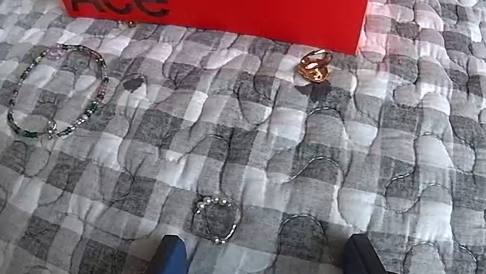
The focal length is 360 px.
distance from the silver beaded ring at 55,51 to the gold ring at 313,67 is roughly 14.6 cm
